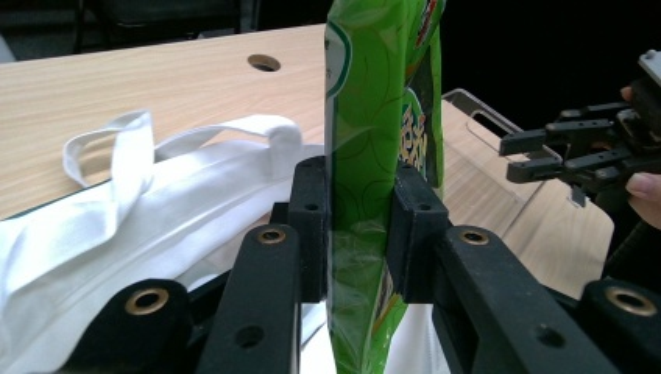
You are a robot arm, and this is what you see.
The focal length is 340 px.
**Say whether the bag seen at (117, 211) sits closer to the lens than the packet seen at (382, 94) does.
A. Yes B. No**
B

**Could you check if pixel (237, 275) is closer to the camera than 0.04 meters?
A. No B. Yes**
A

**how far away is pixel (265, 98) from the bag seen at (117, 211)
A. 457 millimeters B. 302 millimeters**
B

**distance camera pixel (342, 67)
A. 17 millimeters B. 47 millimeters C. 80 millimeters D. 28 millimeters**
C

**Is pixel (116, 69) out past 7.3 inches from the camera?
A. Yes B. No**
A

